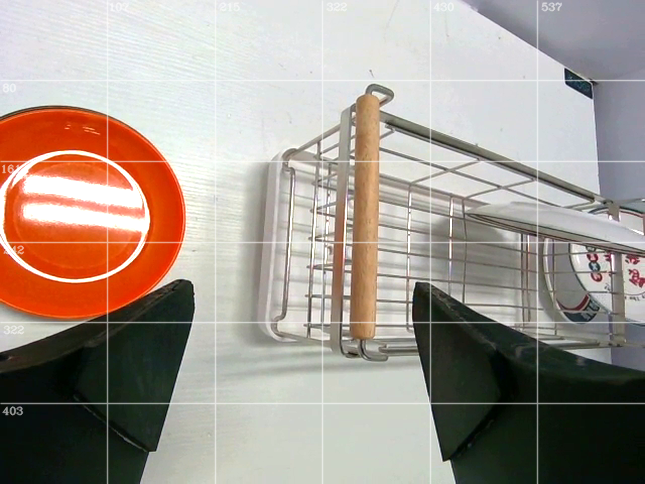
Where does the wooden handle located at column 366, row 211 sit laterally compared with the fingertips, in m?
0.034m right, roughly.
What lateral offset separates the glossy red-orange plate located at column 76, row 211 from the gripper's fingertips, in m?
0.178m left, more or less.
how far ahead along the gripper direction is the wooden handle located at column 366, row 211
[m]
0.079m more.
